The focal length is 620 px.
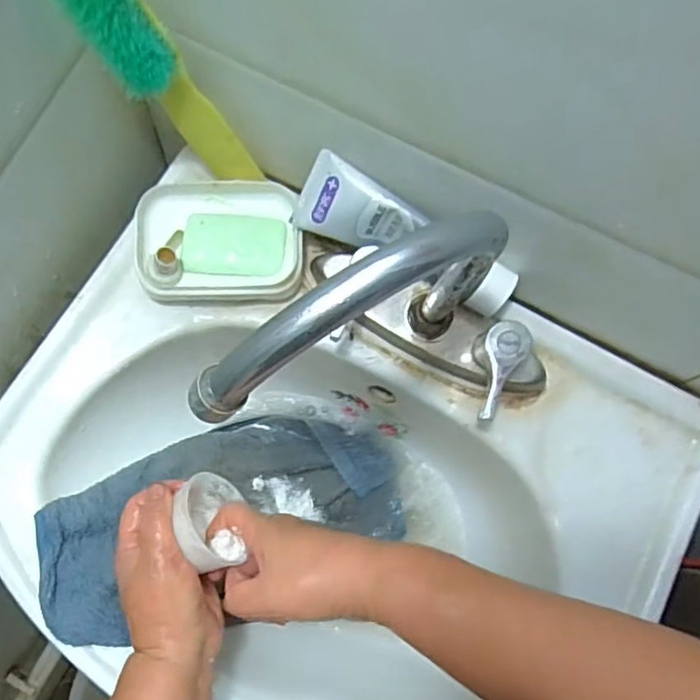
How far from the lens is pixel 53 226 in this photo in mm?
433

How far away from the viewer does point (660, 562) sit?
1.473ft

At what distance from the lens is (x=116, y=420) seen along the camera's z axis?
0.477m

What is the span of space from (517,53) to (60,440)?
0.376m

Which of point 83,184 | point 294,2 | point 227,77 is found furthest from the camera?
point 83,184

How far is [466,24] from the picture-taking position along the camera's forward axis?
0.977ft

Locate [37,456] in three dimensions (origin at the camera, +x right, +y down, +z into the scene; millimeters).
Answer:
(-232, 78, 432)

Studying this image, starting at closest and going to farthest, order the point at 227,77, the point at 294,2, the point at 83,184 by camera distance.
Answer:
the point at 294,2
the point at 227,77
the point at 83,184

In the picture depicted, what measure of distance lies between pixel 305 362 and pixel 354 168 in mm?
173

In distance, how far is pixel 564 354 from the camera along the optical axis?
1.560ft

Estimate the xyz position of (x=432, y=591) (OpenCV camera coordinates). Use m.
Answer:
(0.043, 0.127, 0.324)

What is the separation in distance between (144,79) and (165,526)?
10.17 inches

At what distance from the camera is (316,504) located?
1.684 feet

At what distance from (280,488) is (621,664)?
289 millimetres

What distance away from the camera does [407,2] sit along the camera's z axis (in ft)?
1.016

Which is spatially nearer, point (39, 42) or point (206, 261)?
point (39, 42)

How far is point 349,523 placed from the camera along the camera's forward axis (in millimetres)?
516

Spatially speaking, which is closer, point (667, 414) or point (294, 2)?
point (294, 2)

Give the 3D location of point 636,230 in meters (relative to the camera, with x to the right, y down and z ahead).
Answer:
(0.146, -0.059, 0.363)

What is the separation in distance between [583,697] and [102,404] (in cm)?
36.8

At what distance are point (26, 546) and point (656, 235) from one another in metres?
0.443

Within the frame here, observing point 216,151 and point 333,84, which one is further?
point 216,151

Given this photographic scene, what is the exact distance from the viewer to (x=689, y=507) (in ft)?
1.501
